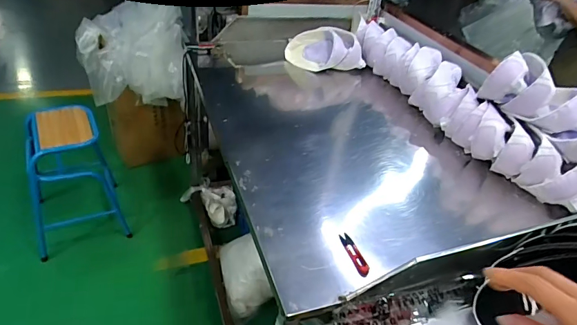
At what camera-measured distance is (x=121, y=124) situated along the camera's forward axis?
2.113 metres

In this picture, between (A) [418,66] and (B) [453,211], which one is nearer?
(B) [453,211]

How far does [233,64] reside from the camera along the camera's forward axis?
1.718 m

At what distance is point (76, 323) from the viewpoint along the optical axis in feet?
5.730

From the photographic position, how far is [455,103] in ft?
3.739

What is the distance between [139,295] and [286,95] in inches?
47.85

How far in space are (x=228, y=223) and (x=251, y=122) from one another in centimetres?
93.0

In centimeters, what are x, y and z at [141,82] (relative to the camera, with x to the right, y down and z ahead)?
(-69.0, -37.5, 187.8)

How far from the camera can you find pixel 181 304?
1566mm

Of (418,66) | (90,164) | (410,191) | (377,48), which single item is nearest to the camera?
(410,191)

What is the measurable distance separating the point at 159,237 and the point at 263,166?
1.175 meters

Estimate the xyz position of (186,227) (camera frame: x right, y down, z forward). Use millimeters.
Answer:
(-513, 328, 2011)

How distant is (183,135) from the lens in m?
1.932

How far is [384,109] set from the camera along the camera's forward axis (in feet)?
4.879

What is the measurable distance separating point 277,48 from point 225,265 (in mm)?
974

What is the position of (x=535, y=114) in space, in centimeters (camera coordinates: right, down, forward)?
(62.0, -12.0, 100.3)

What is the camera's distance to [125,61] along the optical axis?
5.924 ft

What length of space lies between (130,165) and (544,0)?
2.348 meters

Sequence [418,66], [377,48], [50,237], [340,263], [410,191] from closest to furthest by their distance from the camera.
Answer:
[340,263]
[410,191]
[418,66]
[377,48]
[50,237]

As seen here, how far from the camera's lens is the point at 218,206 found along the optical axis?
6.471ft

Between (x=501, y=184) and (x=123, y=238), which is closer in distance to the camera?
(x=501, y=184)

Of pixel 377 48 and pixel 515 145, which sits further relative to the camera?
pixel 377 48

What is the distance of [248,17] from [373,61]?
1.819ft
